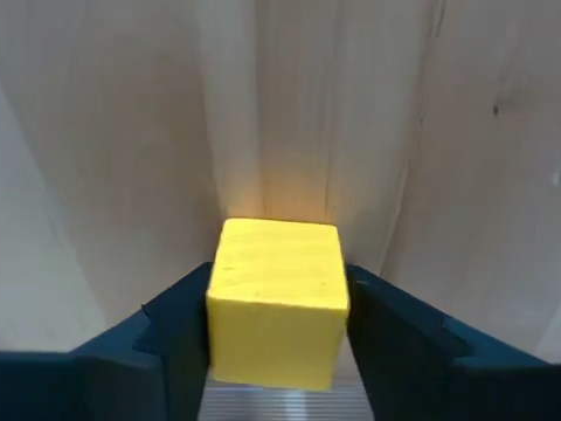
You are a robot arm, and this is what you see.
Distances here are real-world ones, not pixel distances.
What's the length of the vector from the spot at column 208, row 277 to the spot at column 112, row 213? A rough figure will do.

3 cm

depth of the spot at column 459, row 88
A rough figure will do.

8 cm

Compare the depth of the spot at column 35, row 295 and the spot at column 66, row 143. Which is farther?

the spot at column 35, row 295

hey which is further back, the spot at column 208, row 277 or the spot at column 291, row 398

the spot at column 291, row 398

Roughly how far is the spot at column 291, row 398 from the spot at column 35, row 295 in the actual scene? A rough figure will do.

10 cm

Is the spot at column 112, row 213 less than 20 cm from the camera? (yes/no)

yes

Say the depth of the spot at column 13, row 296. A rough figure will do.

11 cm

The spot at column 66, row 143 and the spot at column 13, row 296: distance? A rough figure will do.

6 cm

